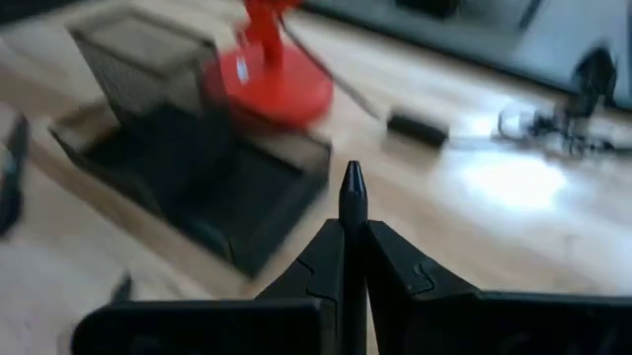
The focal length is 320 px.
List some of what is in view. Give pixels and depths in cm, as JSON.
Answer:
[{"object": "organizer", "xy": [188, 169], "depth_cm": 29.0}, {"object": "thin black pen", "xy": [353, 201], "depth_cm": 10.6}]

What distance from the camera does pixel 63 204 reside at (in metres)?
0.26

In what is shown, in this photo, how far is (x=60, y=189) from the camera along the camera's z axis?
0.890ft

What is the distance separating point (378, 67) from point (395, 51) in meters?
0.05

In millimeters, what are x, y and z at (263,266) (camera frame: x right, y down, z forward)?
(-43, 65, 236)

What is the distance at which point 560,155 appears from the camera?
0.33 meters

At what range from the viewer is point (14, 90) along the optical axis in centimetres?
35.6

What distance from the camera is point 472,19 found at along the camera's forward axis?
7.752ft

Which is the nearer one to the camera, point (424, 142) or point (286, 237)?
point (286, 237)

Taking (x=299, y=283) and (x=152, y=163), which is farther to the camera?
(x=152, y=163)

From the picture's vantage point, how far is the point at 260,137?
1.056 ft

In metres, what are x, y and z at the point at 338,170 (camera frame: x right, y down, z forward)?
(0.015, -0.008, 0.303)

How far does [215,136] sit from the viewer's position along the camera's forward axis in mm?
292

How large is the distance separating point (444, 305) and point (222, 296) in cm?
20.5

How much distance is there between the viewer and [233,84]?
33.6cm

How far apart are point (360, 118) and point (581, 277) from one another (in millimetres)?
237
